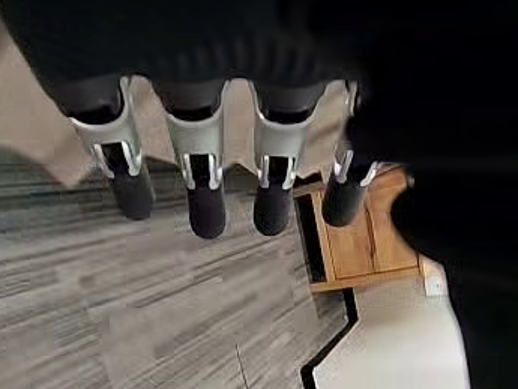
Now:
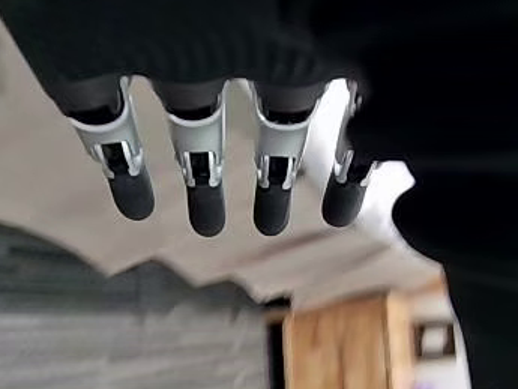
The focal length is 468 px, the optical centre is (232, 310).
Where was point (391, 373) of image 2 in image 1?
hidden
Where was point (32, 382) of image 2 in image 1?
[144, 273]
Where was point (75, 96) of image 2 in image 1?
on the gripper
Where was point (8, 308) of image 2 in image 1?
[116, 220]
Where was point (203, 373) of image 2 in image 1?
[254, 251]
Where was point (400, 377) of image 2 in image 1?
hidden
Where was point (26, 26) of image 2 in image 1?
on the gripper
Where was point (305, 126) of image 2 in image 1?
on the gripper
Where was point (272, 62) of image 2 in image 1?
on the gripper
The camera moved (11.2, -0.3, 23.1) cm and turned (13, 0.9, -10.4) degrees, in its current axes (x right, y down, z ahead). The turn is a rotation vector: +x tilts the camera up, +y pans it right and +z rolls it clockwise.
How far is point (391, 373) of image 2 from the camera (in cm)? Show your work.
Match in image 1: hidden, so can't triangulate
Estimated depth ≈ 117.2 cm
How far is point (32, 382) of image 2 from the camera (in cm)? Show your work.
Match in image 1: (144, 273)
Lens distortion: small
Corrected for the turn = (144, 273) rotated by (-13, -0.9, 10.4) degrees = (135, 363)
Disparity in x = 135 - 32 = 103 px
Pixels from centre = 135 - 232 = -97 px
Depth = (focal length · move right - pixels from centre · move ahead) / disparity = (468 · 11.2 - (-97) · 23.1) / 103 = (5241.6 - (-2240.7)) / 103 = 7482.3 / 103 = 72.6 cm
